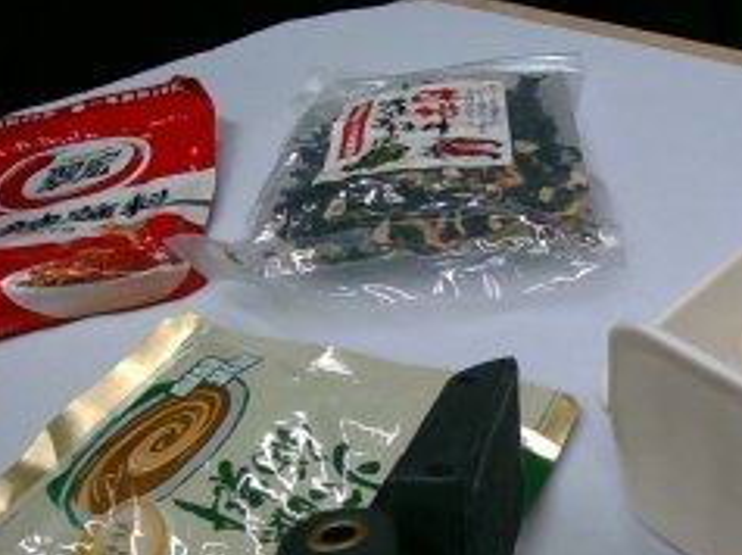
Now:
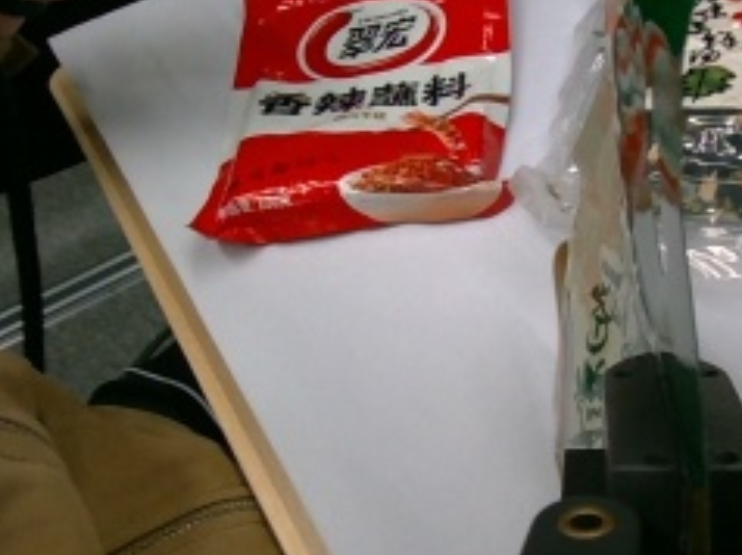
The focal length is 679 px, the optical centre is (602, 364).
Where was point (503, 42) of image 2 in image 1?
[209, 159]
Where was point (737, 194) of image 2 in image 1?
[408, 232]
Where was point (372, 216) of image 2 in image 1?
[46, 313]
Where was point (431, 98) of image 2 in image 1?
[130, 211]
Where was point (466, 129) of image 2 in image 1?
[156, 226]
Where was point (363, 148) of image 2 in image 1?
[41, 256]
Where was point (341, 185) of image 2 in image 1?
[4, 284]
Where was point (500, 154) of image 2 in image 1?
[198, 247]
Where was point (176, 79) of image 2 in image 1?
out of view
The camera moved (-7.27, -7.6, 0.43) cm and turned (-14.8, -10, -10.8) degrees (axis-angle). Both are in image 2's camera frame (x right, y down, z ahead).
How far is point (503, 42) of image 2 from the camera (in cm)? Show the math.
In image 1: (209, 159)
Lens distortion: small
Without the rotation = (209, 159) rotated by (14.8, 10, 10.8) degrees = (377, -93)
Disparity in y = -93 − 42 = -135 px
Pixels from centre = -93 − 364 = -457 px
Depth = (focal length × move down − pixels from centre × move ahead) / disparity = (679 × (-7.6) − (-457) × 0.43) / (-135) = (-5160.4 − (-196.51)) / (-135) = -4963.89 / (-135) = 36.8 cm
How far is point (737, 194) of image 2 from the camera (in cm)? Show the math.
In image 1: (408, 232)
Lens distortion: small
Without the rotation = (408, 232) rotated by (14.8, 10, 10.8) degrees = (566, 18)
Disparity in y = 18 − 194 = -176 px
Pixels from centre = 18 − 364 = -346 px
Depth = (focal length × move down − pixels from centre × move ahead) / disparity = (679 × (-7.6) − (-346) × 0.43) / (-176) = (-5160.4 − (-148.78)) / (-176) = -5011.62 / (-176) = 28.5 cm
